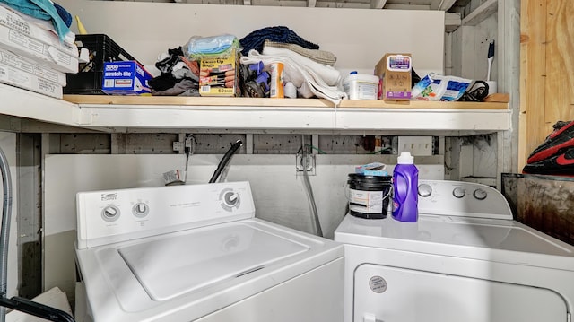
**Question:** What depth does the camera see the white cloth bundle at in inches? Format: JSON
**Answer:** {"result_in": 47.5}

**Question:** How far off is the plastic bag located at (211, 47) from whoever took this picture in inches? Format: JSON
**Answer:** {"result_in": 46.5}

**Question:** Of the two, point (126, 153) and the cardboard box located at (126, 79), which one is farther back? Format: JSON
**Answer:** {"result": "point (126, 153)"}

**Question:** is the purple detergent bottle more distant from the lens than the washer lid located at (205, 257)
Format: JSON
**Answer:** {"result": true}

